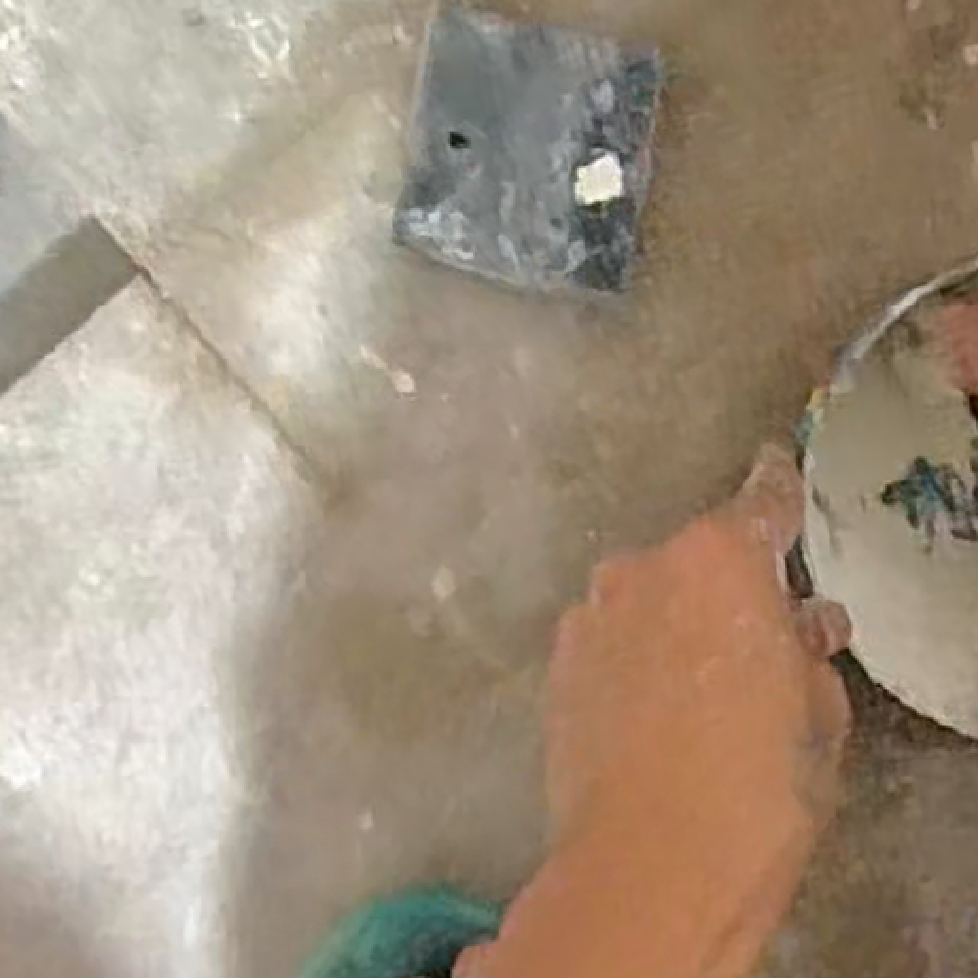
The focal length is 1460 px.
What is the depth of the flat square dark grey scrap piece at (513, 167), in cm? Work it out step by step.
Opposite edges: (558, 26), (511, 288)
Physical span ≈ 8.3 cm
Span in the image = √((558 - 511)² + (288 - 26)²) = 266 px
Distance from the camera = focal length × physical span / span in the image = 1460 × 8.3 / 266 = 45.6 cm
